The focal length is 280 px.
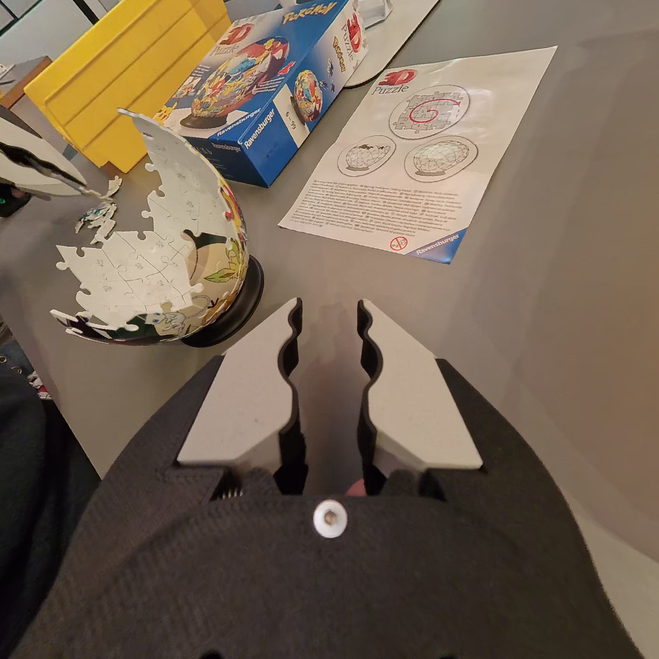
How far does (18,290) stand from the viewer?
1.254 ft

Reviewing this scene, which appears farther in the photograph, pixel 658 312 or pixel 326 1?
pixel 326 1

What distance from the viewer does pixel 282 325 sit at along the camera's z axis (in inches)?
4.36

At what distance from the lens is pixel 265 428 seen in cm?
7.0

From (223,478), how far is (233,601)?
0.023 metres

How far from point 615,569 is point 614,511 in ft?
0.062

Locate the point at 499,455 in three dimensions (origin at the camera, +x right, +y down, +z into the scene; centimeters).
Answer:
(4.0, 3.0, 6.4)

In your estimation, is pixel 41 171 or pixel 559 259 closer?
pixel 559 259

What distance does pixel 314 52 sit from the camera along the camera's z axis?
0.252 meters

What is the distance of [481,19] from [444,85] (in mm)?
94

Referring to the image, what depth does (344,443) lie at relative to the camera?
151 millimetres

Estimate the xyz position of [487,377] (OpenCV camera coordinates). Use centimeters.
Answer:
(8.0, 2.4, 14.0)

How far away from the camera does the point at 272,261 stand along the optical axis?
0.753 feet

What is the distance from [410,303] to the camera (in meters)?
0.171

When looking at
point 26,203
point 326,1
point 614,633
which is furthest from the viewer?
point 26,203

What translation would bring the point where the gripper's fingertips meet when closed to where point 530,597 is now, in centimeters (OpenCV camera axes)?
(3.0, 5.5, -11.1)

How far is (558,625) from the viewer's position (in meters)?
0.039

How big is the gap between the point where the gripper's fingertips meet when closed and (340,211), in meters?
0.110

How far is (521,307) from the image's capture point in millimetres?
148

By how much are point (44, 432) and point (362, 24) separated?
470 mm

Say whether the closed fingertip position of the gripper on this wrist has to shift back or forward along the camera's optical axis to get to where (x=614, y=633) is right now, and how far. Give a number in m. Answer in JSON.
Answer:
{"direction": "back", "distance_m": 0.112}

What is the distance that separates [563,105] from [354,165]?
149mm

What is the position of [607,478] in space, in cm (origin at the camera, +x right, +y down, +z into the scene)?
(11.1, 5.9, 11.0)

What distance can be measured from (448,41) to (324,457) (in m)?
0.386

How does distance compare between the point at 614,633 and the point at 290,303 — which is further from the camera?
the point at 290,303

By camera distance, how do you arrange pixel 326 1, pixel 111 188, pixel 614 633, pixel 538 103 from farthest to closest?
1. pixel 111 188
2. pixel 326 1
3. pixel 538 103
4. pixel 614 633

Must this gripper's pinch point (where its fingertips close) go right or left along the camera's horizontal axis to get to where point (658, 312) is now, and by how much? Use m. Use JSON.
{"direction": "right", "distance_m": 0.150}
